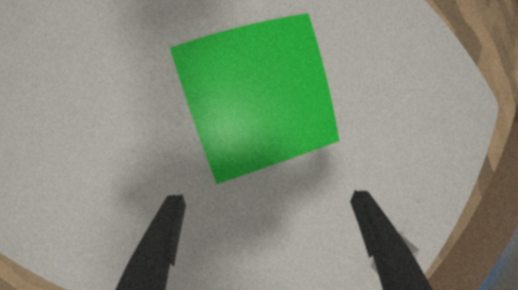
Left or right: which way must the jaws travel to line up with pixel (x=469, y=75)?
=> Right
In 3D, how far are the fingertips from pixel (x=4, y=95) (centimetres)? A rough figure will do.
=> Approx. 19 centimetres
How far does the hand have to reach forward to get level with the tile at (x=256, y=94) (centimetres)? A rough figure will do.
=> Approx. 5 centimetres
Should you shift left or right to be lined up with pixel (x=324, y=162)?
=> Right
